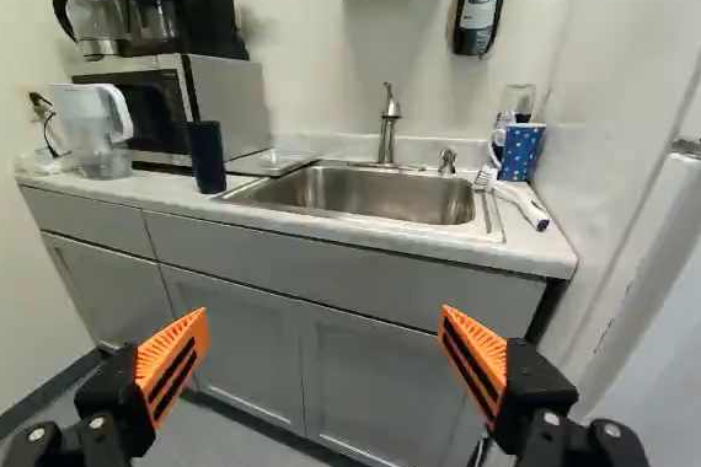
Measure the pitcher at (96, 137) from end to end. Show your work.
Real size: about 24.8 cm
Edges: (89, 85), (102, 178)
Apparent size = sqrt((102 - 89)^2 + (178 - 85)^2) = 94 px
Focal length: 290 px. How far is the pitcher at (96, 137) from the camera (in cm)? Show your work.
Distance from the camera = focal length * real size / apparent size = 290 * 24.8 / 94 = 76.5 cm
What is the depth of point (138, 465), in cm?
86.7
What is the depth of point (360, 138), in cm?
100.9
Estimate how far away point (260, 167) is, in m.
0.911
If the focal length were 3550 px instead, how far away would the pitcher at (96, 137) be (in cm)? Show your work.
Distance from the camera = focal length * real size / apparent size = 3550 * 24.8 / 94 = 936.6 cm
